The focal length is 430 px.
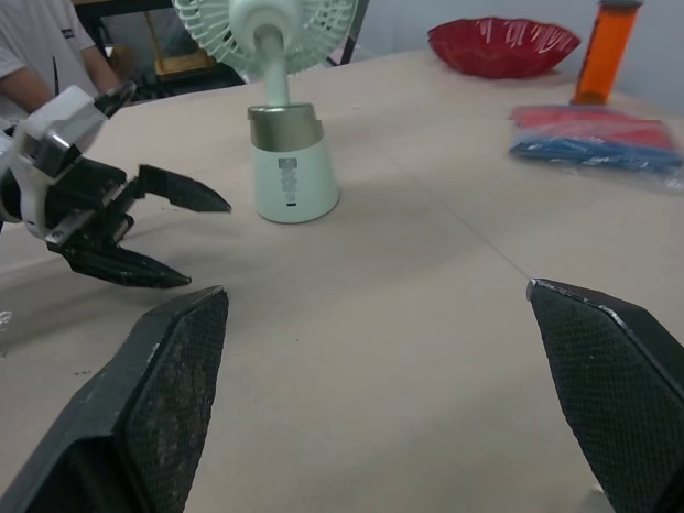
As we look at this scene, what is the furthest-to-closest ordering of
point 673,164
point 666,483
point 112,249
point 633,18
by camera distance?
point 633,18 → point 673,164 → point 112,249 → point 666,483

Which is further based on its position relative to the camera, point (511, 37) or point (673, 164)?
point (511, 37)

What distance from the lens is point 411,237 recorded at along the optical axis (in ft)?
1.22

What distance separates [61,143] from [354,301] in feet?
0.67

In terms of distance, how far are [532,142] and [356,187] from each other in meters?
0.19

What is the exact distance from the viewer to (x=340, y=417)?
25.1 centimetres

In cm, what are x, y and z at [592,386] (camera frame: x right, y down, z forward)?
(4.4, 2.3, 7.6)

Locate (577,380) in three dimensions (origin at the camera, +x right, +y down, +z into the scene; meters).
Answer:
(0.044, 0.023, 0.080)

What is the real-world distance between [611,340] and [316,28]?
12.54 inches

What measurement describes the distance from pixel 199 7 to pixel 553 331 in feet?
1.14

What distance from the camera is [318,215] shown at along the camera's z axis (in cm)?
39.7

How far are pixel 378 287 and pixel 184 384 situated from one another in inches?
10.26

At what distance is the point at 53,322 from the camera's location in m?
0.32

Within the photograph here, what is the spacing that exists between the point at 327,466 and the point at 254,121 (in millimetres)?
265

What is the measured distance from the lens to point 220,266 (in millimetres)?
353

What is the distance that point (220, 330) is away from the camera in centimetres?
9.3

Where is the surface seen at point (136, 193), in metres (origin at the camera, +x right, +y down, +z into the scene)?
(-0.157, -0.048, 0.330)

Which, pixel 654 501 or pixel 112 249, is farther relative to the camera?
pixel 112 249

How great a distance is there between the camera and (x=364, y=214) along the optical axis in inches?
15.87

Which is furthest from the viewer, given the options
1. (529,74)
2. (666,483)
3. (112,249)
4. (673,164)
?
(529,74)

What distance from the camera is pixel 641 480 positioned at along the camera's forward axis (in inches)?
2.53

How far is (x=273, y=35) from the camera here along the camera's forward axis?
32.2 cm

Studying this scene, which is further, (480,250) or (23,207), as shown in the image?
(480,250)
